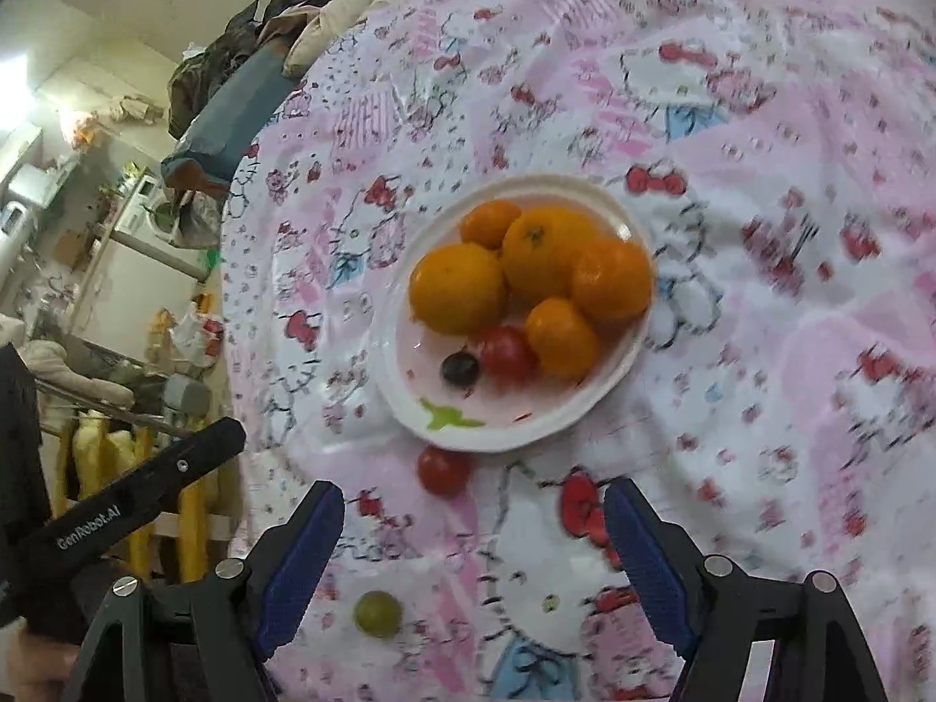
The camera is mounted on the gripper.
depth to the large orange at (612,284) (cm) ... 17.9
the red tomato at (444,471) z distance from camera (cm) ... 23.5
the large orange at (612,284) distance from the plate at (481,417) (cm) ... 11.0
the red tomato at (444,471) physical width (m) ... 0.033
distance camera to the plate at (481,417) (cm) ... 24.2
